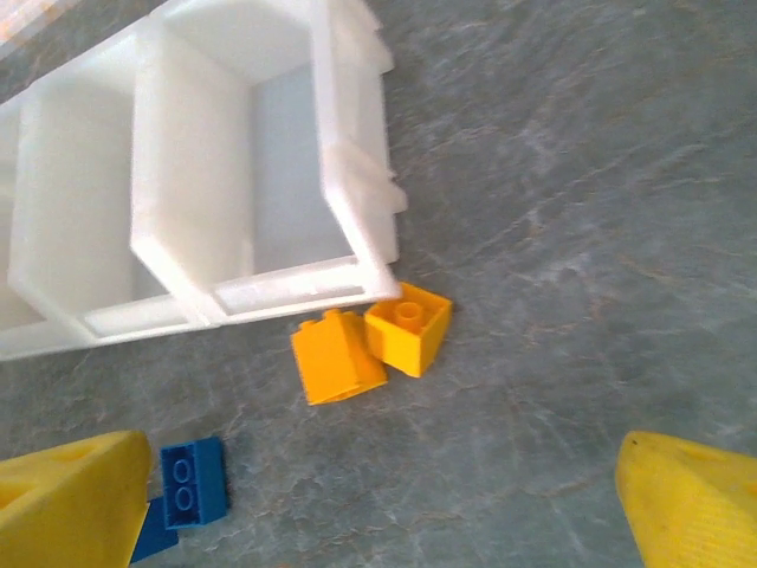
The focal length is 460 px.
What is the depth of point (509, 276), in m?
0.232
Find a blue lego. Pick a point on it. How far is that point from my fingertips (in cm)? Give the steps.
Where the fingertips would meet: at (385, 454), depth ≈ 9.3 cm
Blue lego: at (193, 464), depth ≈ 28.3 cm
Forward = object depth − fingertip depth = 28.3 − 9.3 = 19.0 cm
Right of the fingertips ≈ -11.7 cm
Down from the fingertips ≈ 7.8 cm
Distance = √(forward² + right² + down²) = √(19.0² + (-11.7)² + 7.8²) = 23.6 cm
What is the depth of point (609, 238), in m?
0.213
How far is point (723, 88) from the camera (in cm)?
20.2
